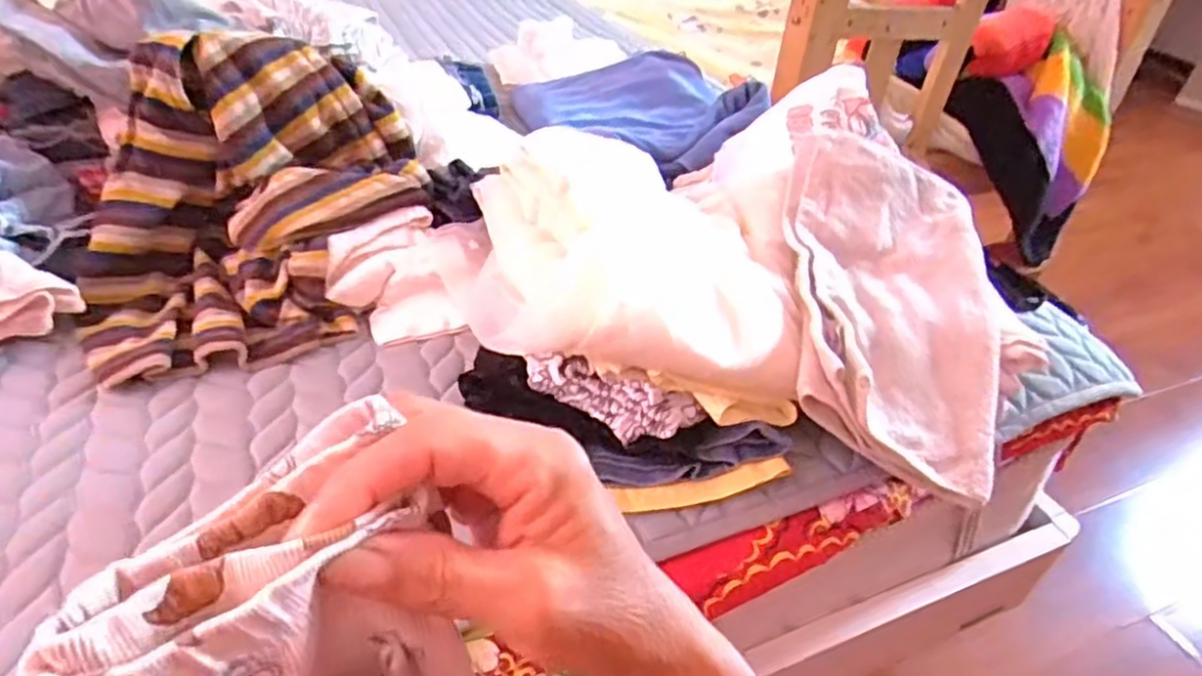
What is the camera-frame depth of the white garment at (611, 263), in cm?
53.3
